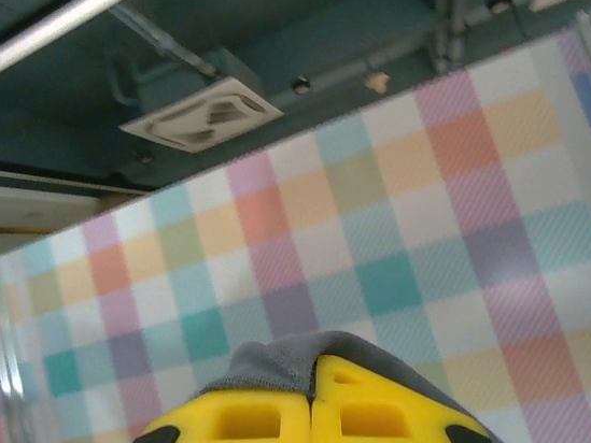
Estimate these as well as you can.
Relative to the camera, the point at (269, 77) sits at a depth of 3.662 m.
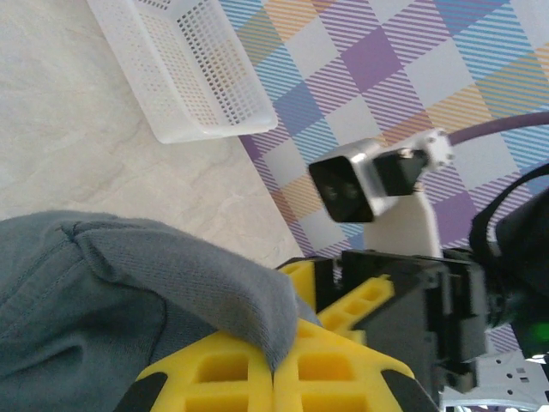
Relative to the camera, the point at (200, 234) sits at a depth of 0.523 m.
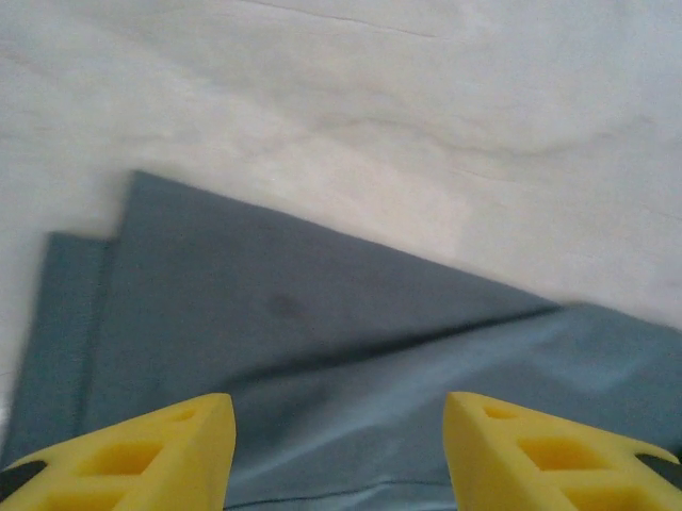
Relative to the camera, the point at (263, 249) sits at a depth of 0.192 m.
